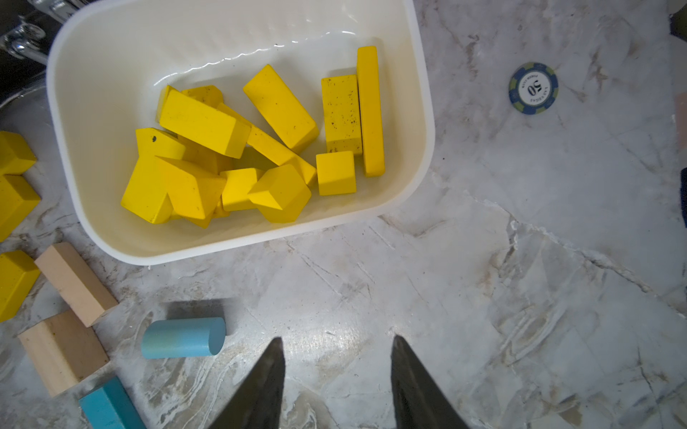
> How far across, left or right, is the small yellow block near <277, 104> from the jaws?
0.049 meters to the left
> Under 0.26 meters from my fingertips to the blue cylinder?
yes
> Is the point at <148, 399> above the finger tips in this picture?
no
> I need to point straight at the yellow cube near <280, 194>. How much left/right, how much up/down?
0.043 meters to the left / 0.023 meters up
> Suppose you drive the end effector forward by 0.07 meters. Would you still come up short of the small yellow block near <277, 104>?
yes
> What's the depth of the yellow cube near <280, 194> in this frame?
0.172 meters
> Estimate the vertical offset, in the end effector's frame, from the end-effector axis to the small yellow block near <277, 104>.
0.075 meters up
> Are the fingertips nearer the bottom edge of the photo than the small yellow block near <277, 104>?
yes
